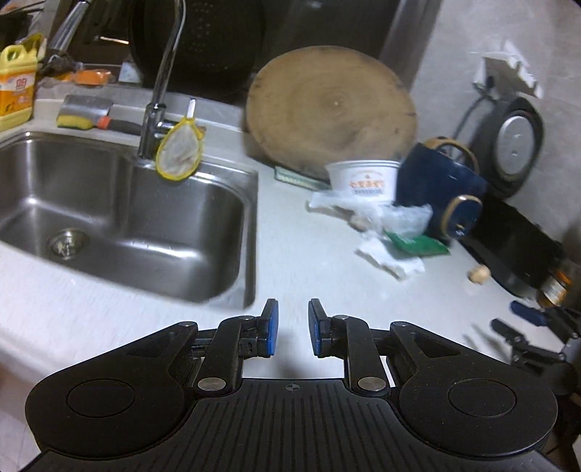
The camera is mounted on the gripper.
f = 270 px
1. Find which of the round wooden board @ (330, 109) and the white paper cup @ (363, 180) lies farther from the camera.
The round wooden board is further away.
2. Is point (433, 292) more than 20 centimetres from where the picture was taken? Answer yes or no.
yes
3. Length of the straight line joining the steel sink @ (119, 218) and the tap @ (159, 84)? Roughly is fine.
Estimated: 30 centimetres.
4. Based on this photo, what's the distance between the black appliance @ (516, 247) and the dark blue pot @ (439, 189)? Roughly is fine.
Straight line: 25 centimetres.
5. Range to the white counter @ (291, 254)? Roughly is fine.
Depth: 33 centimetres.
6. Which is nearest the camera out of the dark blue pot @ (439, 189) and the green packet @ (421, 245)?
The green packet, I think.
